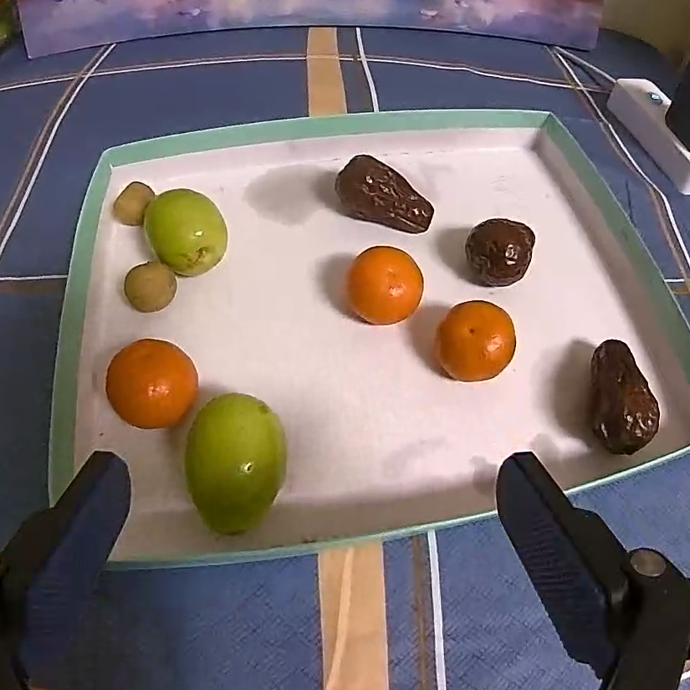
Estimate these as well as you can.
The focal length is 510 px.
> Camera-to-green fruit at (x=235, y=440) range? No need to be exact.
17 centimeters.
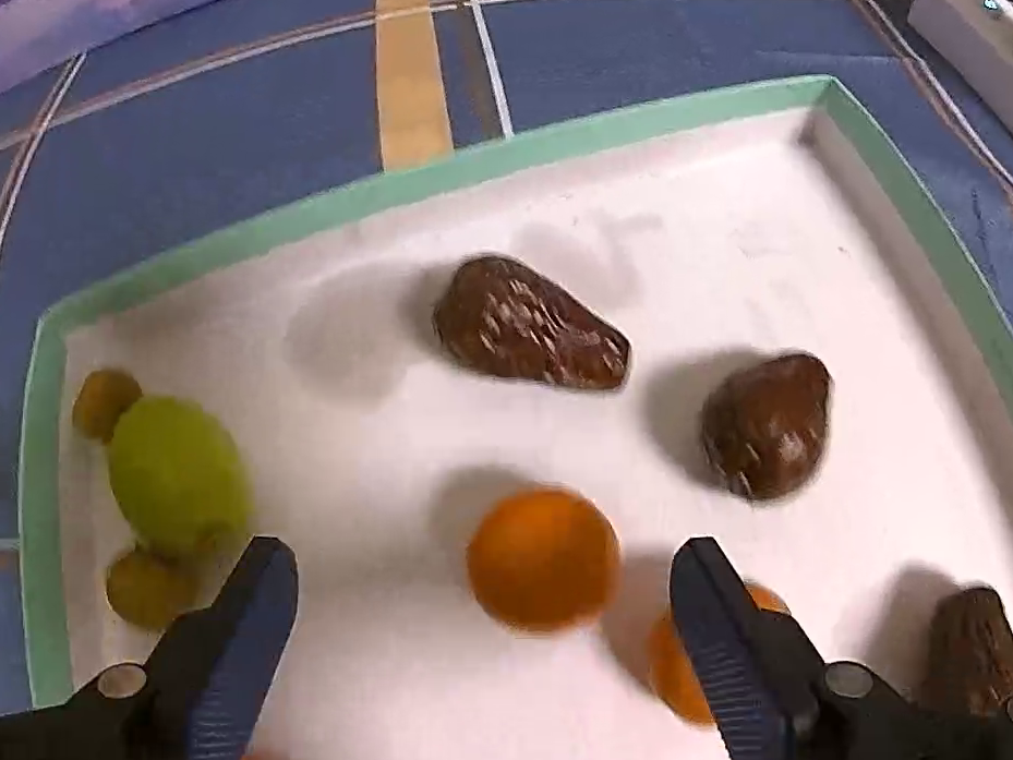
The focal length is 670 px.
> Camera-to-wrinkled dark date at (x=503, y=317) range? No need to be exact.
17 centimeters.
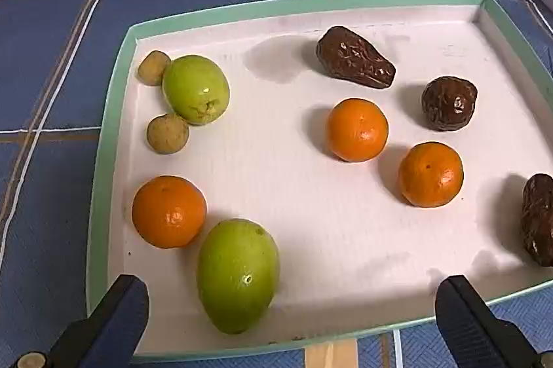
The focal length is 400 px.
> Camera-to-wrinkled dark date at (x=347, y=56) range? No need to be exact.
24 centimeters.
